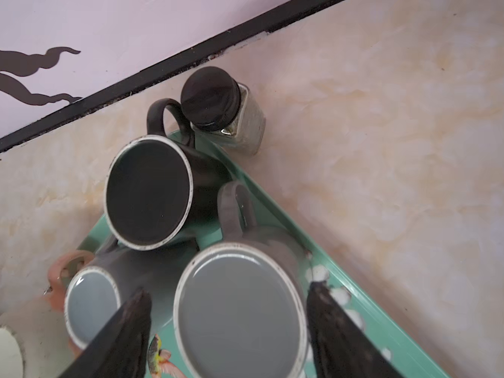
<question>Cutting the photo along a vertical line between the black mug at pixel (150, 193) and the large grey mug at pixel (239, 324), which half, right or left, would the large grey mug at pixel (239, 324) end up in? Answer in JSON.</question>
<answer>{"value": "right"}</answer>
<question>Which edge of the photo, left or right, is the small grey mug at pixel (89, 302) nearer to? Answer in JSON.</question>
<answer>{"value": "left"}</answer>
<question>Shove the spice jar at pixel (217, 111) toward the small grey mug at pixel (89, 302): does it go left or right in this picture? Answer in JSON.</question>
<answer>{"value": "left"}</answer>
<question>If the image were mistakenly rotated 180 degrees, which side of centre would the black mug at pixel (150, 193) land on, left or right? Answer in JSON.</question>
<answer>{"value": "right"}</answer>
